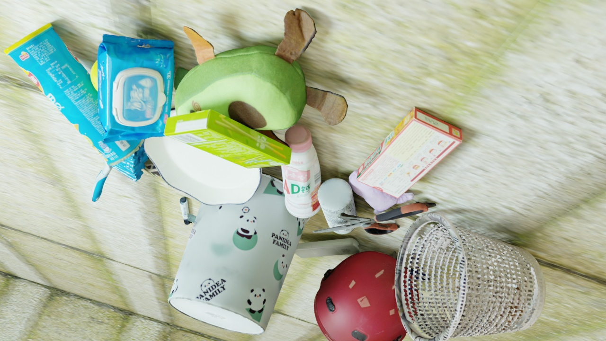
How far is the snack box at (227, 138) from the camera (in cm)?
58.3
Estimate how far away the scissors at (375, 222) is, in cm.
76.8
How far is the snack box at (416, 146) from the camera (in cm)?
63.1
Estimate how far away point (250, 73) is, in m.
0.522
